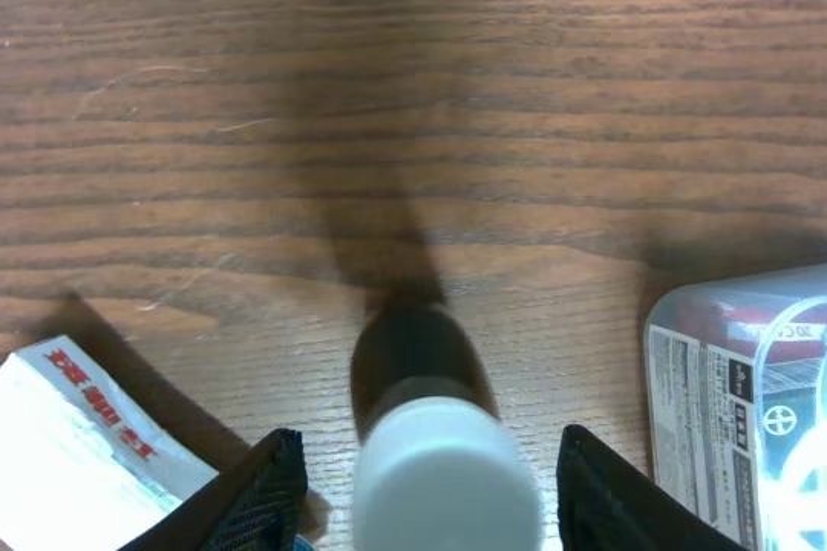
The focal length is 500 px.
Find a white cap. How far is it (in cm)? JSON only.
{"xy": [443, 484], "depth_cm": 7.0}
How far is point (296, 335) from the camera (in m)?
0.179
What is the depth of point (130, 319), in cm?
17.6
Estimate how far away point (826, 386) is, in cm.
11.9
